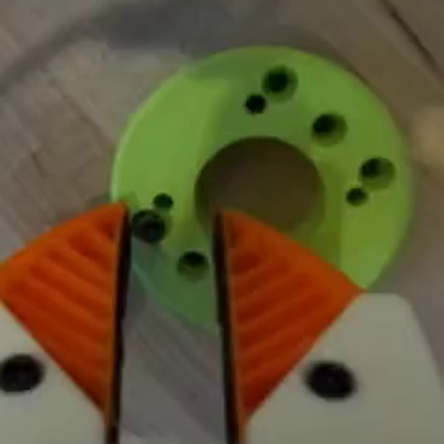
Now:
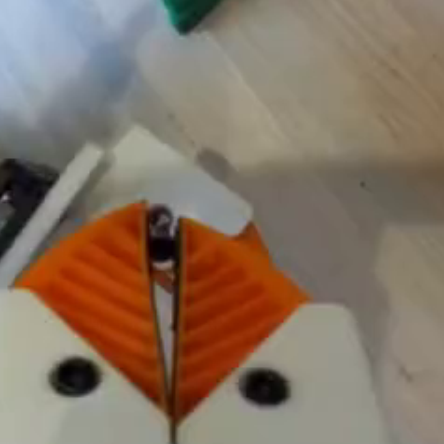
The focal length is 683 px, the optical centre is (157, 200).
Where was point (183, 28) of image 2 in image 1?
out of view
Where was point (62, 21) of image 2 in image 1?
out of view
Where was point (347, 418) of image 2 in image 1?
on the gripper
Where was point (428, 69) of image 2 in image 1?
out of view
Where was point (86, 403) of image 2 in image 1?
on the gripper
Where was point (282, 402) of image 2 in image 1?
on the gripper
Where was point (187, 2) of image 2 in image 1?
out of view
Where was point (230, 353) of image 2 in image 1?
on the gripper
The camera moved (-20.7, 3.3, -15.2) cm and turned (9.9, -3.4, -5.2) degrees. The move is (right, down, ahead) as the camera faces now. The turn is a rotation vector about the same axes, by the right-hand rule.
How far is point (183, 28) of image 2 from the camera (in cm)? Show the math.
Match in image 1: out of view, so can't triangulate
Estimated depth: about 39.2 cm
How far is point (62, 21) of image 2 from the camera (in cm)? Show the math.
Match in image 1: out of view, so can't triangulate
Estimated depth: about 41.2 cm
